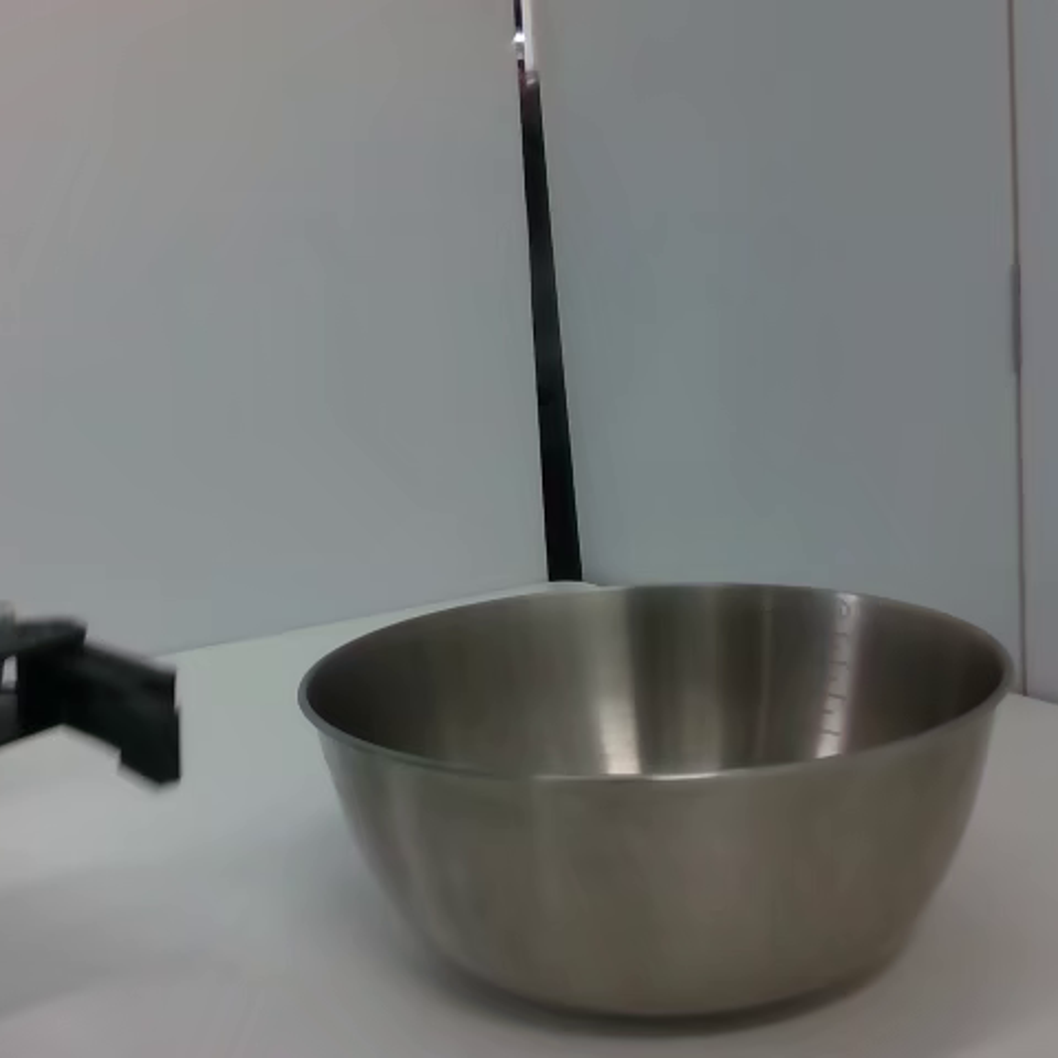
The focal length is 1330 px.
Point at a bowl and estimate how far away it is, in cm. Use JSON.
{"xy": [655, 796], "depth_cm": 33.7}
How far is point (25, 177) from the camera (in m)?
0.799
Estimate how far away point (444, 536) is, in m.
0.974
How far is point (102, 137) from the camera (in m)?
0.817
